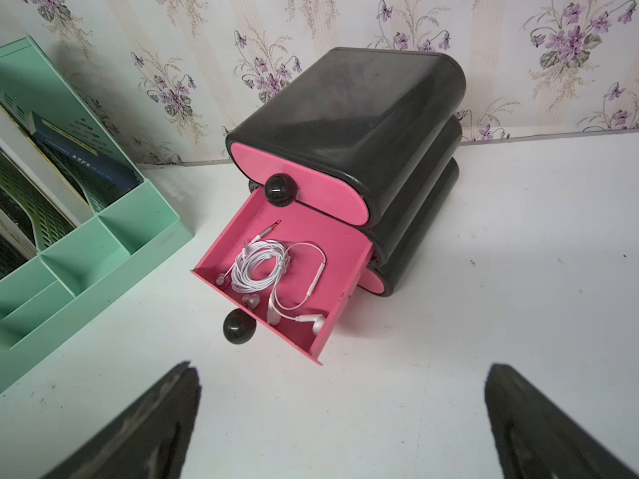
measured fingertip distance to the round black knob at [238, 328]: 21.5 centimetres.
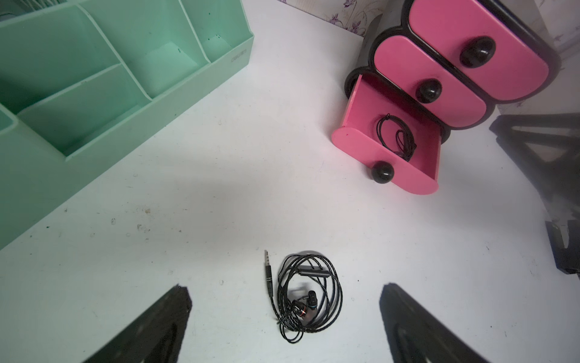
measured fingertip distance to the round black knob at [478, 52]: 30.4 centimetres.
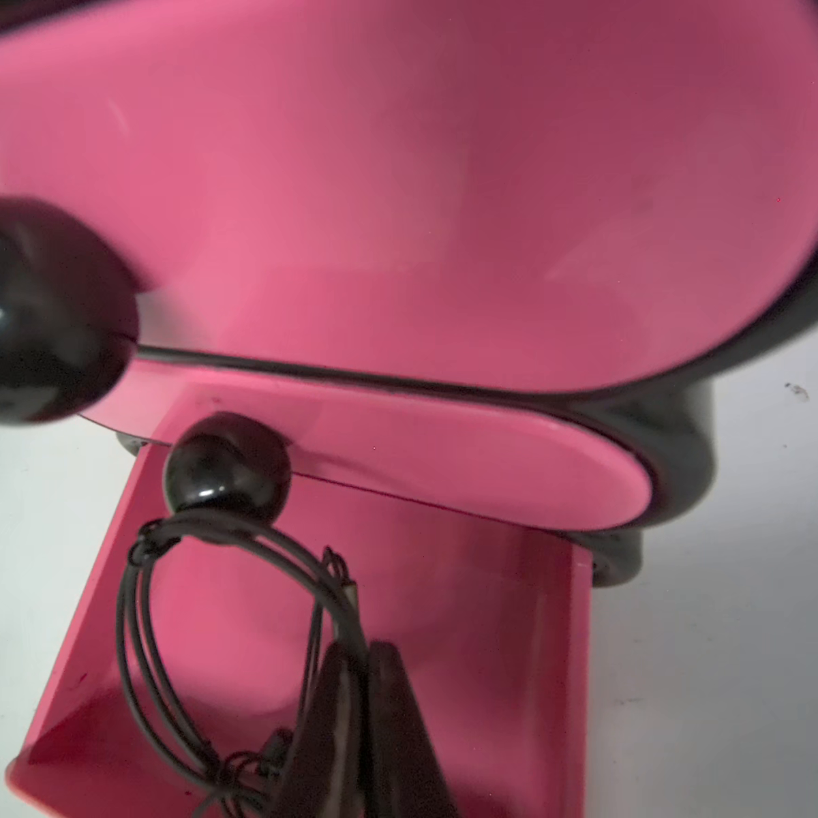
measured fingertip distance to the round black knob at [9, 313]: 8.4 centimetres.
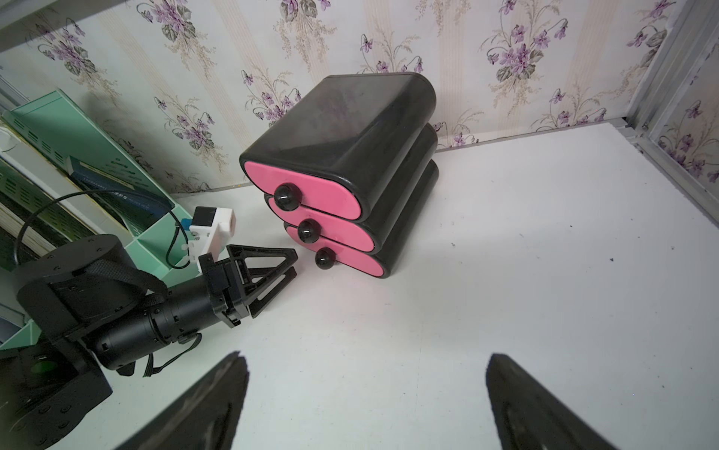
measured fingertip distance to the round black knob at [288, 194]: 21.4 centimetres.
